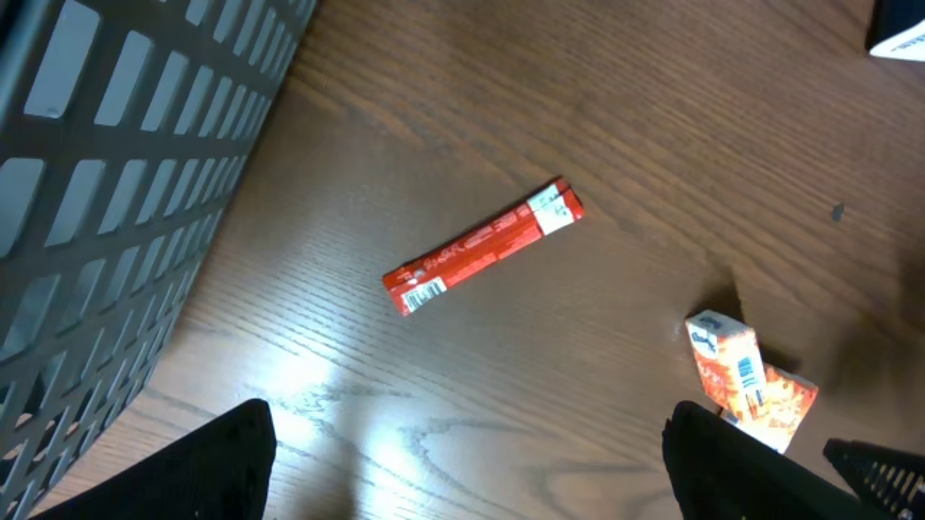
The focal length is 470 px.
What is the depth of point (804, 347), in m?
0.407
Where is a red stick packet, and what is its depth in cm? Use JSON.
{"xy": [551, 208], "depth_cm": 35.3}
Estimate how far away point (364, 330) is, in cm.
36.3
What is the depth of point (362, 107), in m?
0.333
